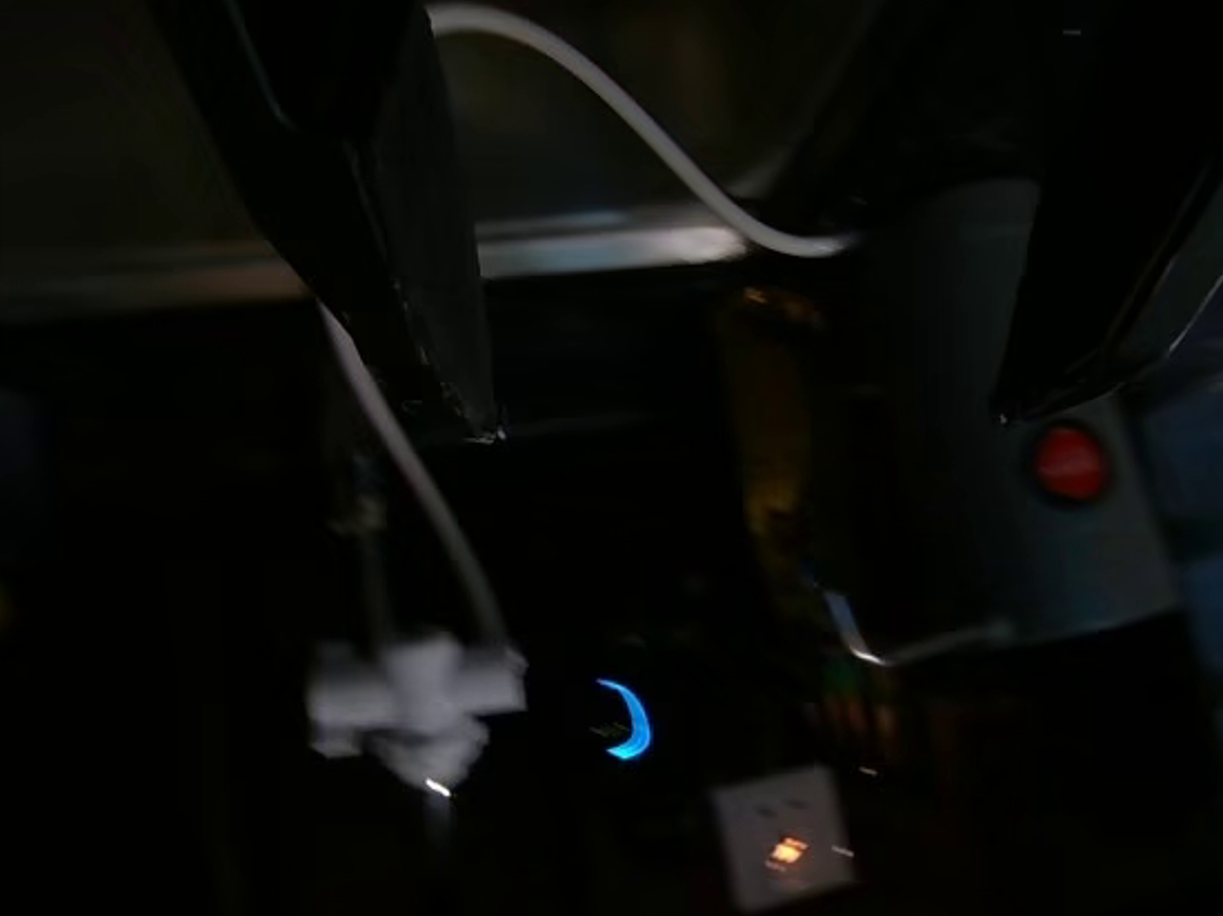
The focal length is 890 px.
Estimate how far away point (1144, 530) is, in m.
0.46
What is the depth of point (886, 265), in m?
0.49
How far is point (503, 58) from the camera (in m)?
0.49
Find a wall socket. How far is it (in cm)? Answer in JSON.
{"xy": [783, 825], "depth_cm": 61.2}
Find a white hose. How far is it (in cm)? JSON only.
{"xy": [496, 23], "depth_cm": 46.7}
